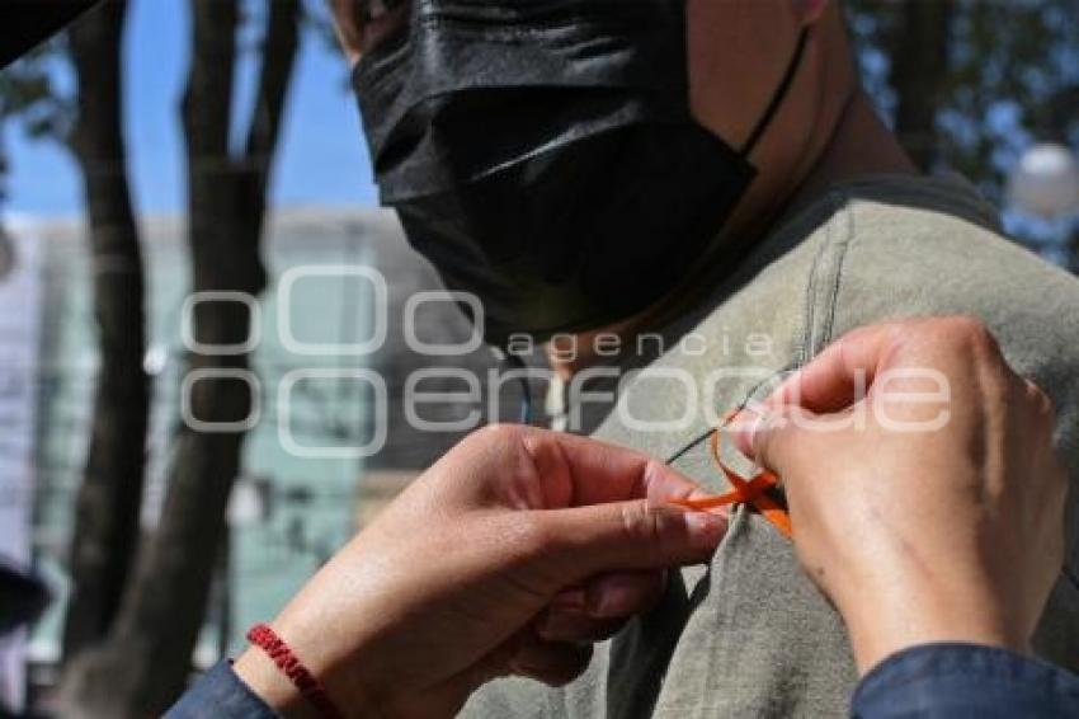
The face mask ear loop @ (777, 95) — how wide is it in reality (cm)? Approx. 0.4cm
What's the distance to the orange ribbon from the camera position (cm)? Approx. 81.6cm
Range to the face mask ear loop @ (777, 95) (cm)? Approx. 103.1cm
